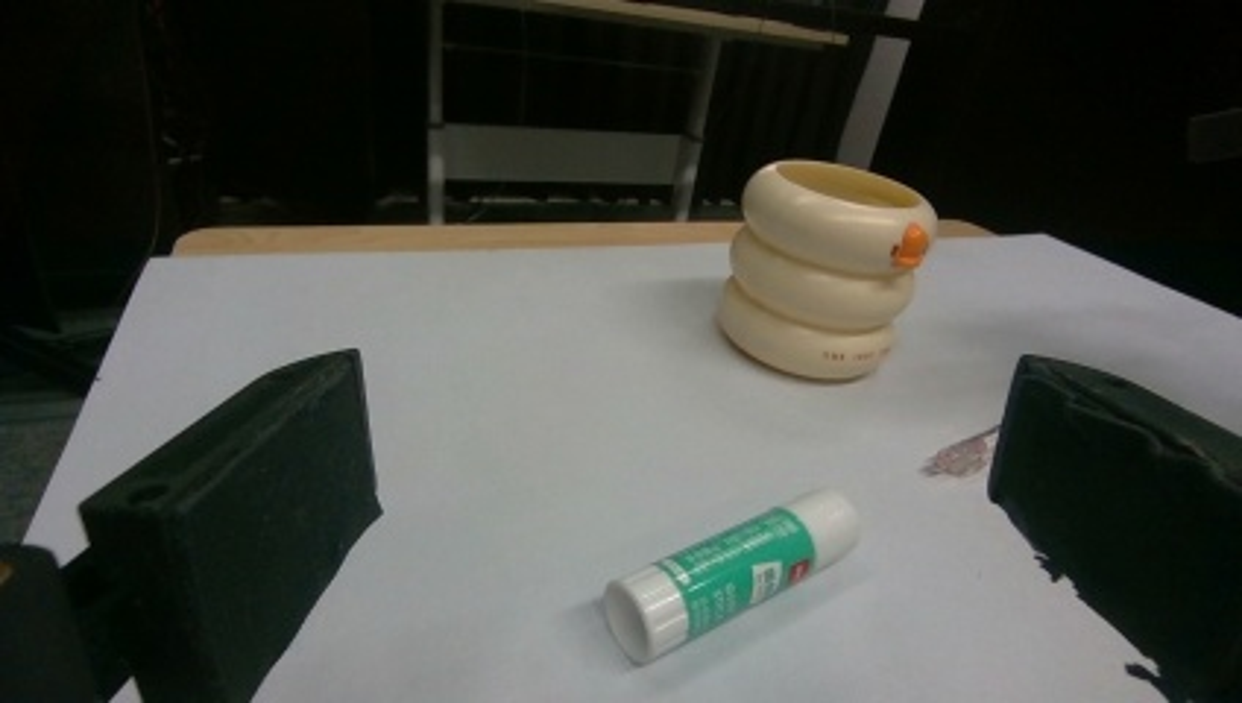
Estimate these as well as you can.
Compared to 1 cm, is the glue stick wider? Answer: yes
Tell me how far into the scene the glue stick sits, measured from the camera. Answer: 18.7 cm
